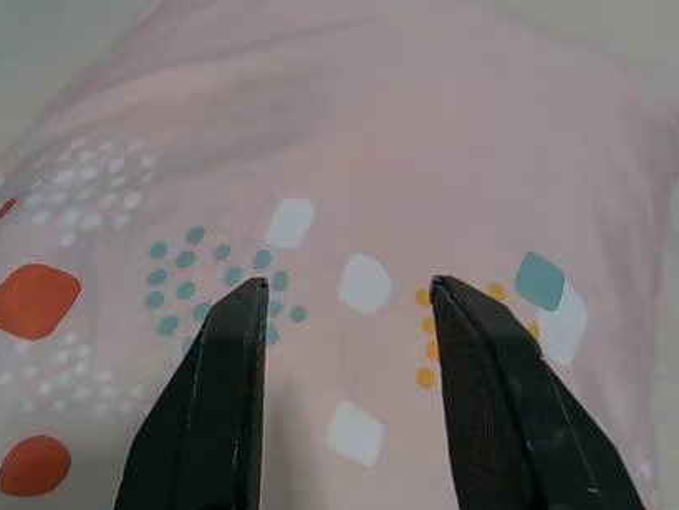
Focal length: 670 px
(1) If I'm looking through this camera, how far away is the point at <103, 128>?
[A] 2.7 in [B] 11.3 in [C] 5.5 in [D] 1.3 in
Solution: B
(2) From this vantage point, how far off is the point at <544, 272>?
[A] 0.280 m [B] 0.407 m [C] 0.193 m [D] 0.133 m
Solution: A
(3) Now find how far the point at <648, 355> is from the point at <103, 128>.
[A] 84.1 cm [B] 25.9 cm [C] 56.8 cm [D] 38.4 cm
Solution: B
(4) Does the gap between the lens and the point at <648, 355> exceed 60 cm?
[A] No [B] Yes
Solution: A
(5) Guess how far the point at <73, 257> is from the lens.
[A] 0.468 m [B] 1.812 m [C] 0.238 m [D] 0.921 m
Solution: C
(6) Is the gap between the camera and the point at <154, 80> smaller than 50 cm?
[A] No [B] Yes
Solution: B
